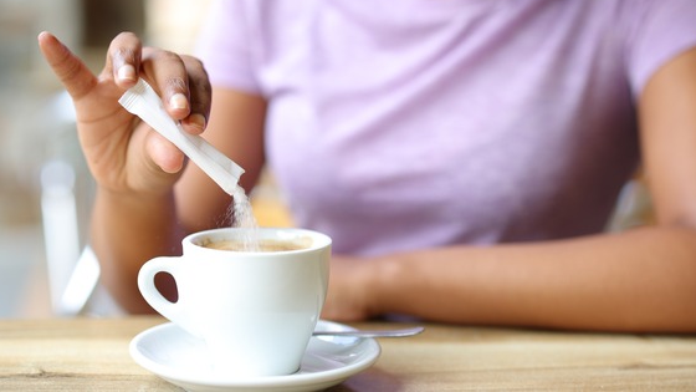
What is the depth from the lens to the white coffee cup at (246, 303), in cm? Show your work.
Opposite edges: (137, 285), (327, 285)
True size across the view ≈ 13.4 cm
Size in the image = 327 - 137 = 190 px
Focal length ≈ 1030 px
Depth = focal length * true size / size in the image = 1030 * 13.4 / 190 = 72.6 cm
